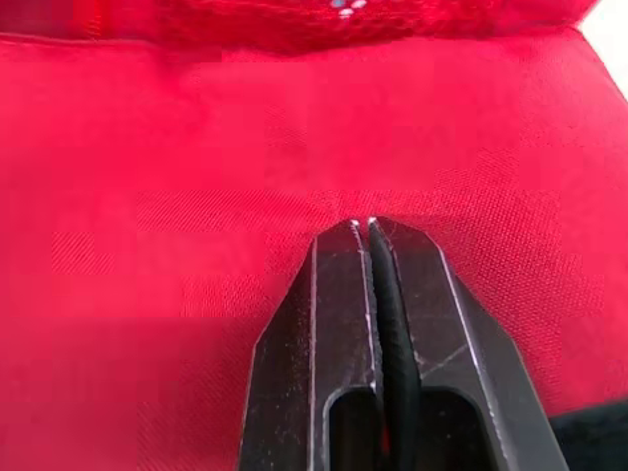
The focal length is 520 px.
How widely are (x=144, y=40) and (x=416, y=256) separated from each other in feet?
0.27

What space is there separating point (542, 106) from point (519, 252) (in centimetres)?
4.0

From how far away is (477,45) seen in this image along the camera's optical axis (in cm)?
12.9

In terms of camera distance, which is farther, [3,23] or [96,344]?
[3,23]

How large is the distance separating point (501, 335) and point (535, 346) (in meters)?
0.03

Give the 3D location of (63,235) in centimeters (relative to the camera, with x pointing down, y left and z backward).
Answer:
(0.0, 4.7, -9.7)

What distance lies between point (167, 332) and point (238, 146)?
4.2cm

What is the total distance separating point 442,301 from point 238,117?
0.07 meters

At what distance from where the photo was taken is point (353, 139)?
0.11m

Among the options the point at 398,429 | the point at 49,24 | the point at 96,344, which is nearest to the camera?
the point at 398,429

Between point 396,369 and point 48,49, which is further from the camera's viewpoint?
point 48,49

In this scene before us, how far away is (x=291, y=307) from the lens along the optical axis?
70 mm

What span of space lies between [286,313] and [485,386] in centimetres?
2.6

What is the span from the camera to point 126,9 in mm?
110

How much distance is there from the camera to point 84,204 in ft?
0.33

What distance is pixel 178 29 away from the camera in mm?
115

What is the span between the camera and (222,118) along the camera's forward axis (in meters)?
0.11

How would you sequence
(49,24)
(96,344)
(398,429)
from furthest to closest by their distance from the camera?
(49,24) > (96,344) > (398,429)

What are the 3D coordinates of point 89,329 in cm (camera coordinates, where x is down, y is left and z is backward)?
(1.6, 3.9, -8.9)

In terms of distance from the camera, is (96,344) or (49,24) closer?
(96,344)

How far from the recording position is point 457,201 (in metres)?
0.11

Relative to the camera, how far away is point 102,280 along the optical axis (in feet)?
0.31

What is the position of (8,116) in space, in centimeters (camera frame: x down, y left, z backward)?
(-2.5, 6.4, -10.6)
